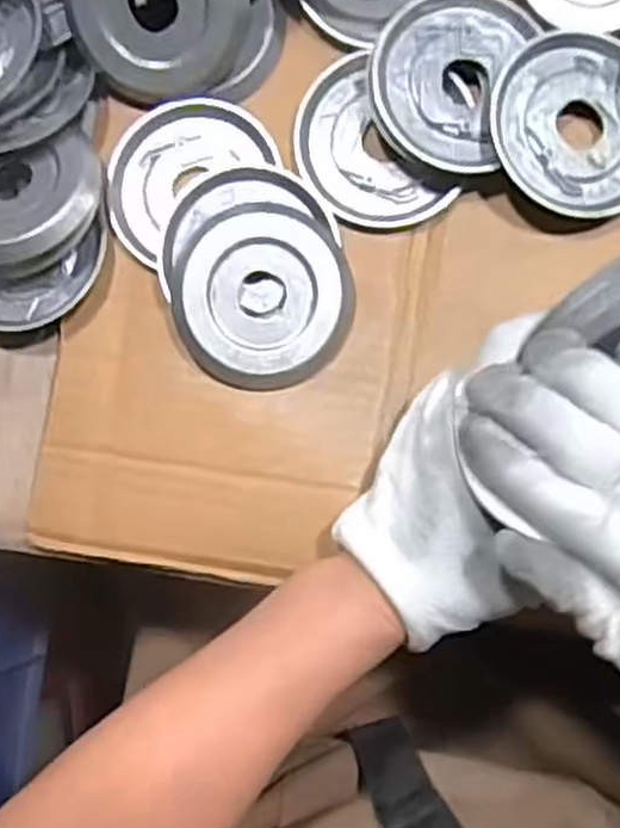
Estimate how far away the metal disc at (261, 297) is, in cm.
39.1
